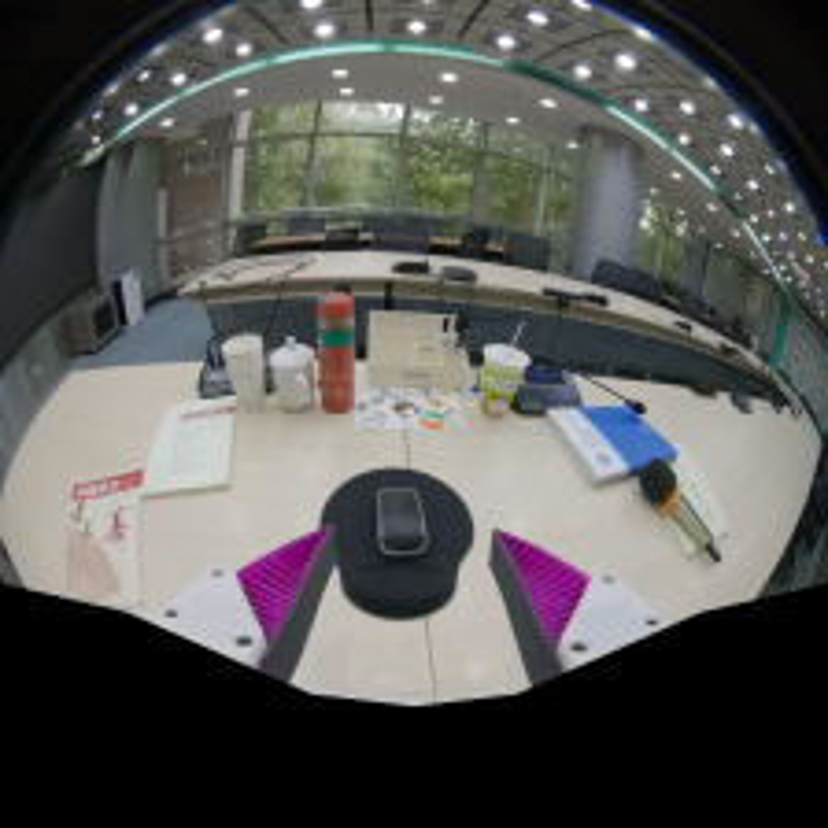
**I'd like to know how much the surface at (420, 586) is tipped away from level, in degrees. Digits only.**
4

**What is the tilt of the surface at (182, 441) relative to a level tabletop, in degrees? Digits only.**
1

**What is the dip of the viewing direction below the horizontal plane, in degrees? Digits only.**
37

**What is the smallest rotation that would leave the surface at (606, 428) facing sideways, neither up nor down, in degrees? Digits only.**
88

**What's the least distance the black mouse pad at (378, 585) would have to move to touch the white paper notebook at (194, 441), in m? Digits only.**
0.163

